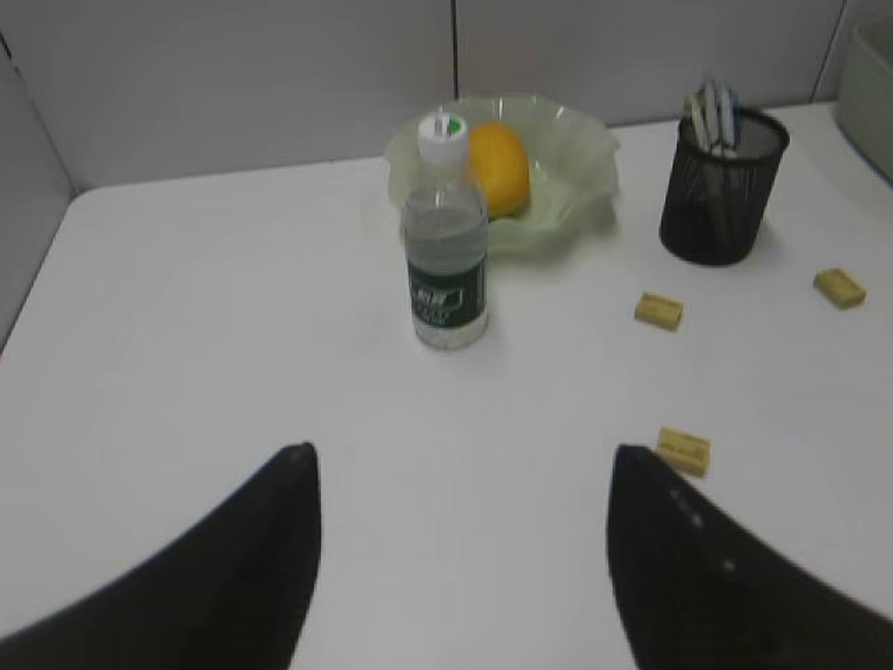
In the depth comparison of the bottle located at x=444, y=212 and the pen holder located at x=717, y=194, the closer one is the bottle.
